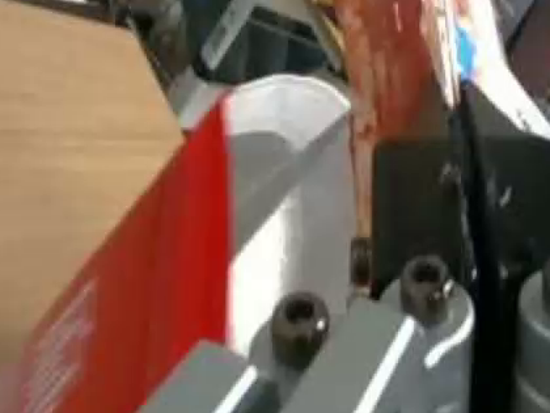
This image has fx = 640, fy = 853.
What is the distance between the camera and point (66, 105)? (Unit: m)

0.665

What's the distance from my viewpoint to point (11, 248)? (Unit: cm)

53.4

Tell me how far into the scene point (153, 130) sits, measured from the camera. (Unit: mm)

741

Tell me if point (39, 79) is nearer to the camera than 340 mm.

nope

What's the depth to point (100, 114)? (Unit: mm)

691

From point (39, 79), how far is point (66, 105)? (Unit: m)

0.030

